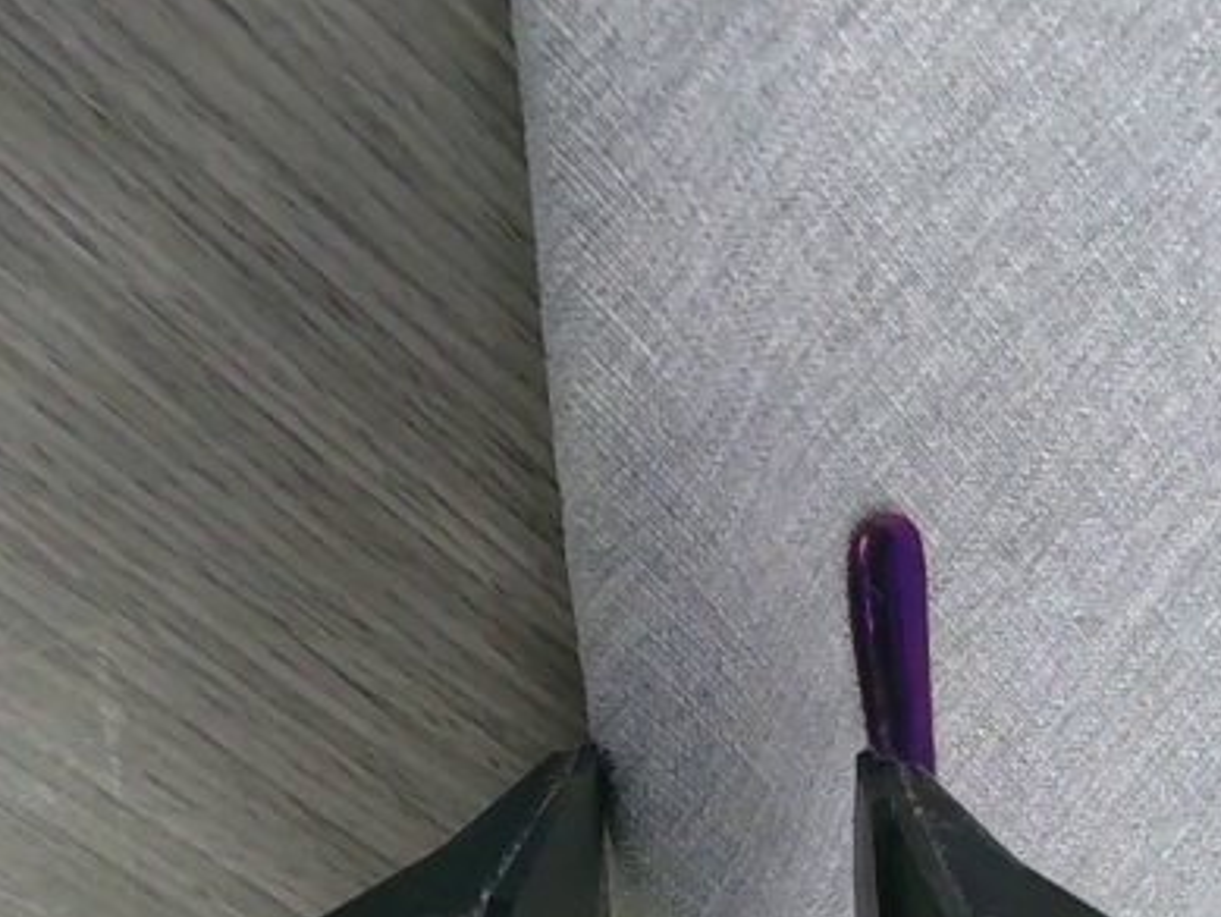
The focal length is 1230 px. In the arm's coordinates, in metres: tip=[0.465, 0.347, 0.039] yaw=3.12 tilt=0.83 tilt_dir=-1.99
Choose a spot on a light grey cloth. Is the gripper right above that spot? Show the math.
Light grey cloth: at (1172, 243)
Going straight down, the gripper lands at: (692, 765)
Offset right in the image ≈ 0.071 m
Offset up in the image ≈ 0.073 m
Image right, in the arm's axes = (cos(yaw), sin(yaw)) = (cos(3.12), sin(3.12)) = (-1.000, 0.022)
Image up, in the arm's axes = (-sin(yaw), cos(yaw)) = (-0.022, -1.000)
Move = offset right * image right + offset up * image up = 0.071 * (-1.000, 0.022) + 0.073 * (-0.022, -1.000) = (-0.073, -0.071) m
Target = tip + move = (0.465, 0.347) + (-0.073, -0.071) = (0.392, 0.276) m
Distance to move = sqrt((-0.073)^2 + (-0.071)^2) = 0.102 m
Lined up (within 0.02 m)? 0.102 >= 0.02, so no
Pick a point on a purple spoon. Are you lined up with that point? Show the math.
Purple spoon: at (886, 551)
Going straight down, the gripper lands at: (692, 765)
Offset right in the image ≈ 0.027 m
Offset up in the image ≈ 0.029 m
Image right, in the arm's axes = (cos(yaw), sin(yaw)) = (cos(3.12), sin(3.12)) = (-1.000, 0.022)
Image up, in the arm's axes = (-sin(yaw), cos(yaw)) = (-0.022, -1.000)
Move = offset right * image right + offset up * image up = 0.027 * (-1.000, 0.022) + 0.029 * (-0.022, -1.000) = (-0.028, -0.028) m
Target = tip + move = (0.465, 0.347) + (-0.028, -0.028) = (0.437, 0.319) m
Distance to move = sqrt((-0.028)^2 + (-0.028)^2) = 0.040 m
Lined up (within 0.02 m)? 0.040 >= 0.02, so no
